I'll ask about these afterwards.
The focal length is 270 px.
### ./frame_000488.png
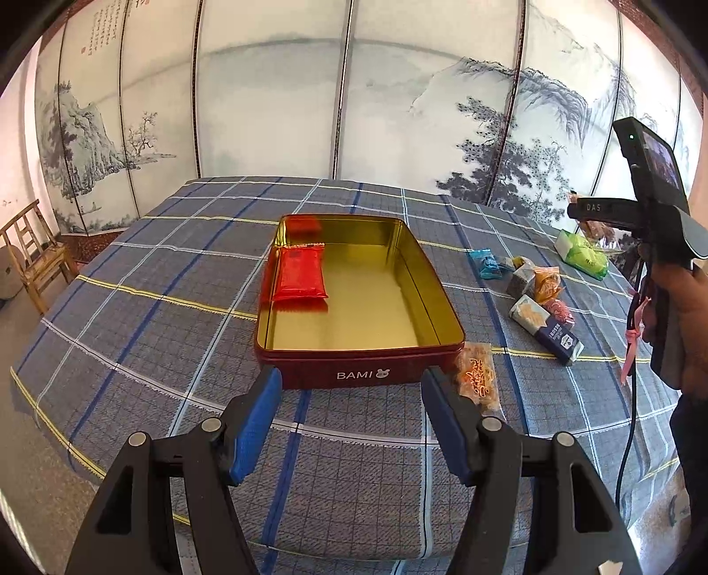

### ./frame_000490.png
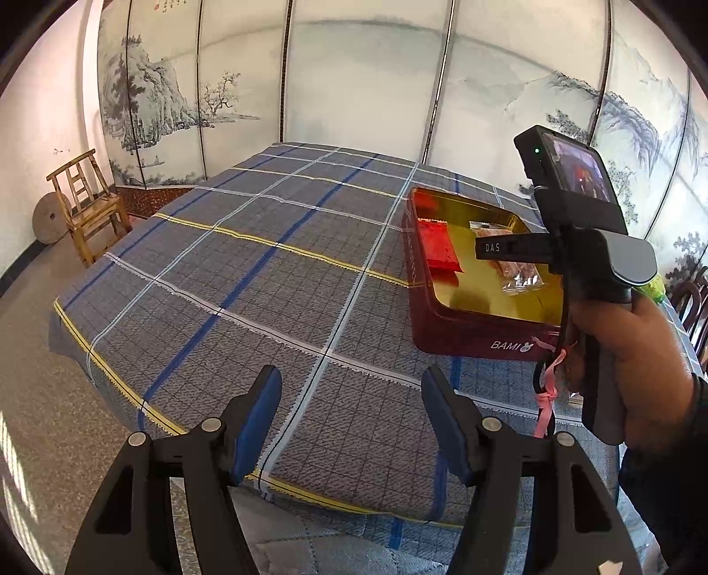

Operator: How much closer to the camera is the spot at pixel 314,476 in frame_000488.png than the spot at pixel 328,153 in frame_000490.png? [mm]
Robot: 434 mm
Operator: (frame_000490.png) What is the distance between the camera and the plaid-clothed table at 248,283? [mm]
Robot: 253 mm
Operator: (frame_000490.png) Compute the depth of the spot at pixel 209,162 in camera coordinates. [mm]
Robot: 1030 mm
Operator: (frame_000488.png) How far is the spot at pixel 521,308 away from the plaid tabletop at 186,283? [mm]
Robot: 445 mm
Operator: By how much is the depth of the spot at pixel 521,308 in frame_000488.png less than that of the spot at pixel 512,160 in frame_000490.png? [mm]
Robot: 332 mm
